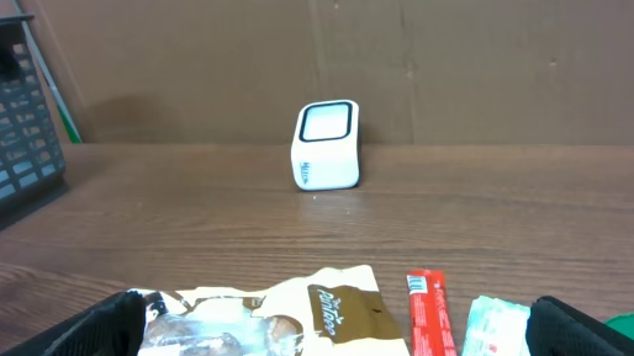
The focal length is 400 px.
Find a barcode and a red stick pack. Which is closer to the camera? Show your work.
Barcode: at (417, 281), depth ≈ 34.9 cm
Red stick pack: at (433, 341), depth ≈ 26.9 cm
Comparison: 26.9 < 34.9
Answer: red stick pack
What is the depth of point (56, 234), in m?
0.546
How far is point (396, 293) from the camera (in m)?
0.350
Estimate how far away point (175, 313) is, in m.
0.341
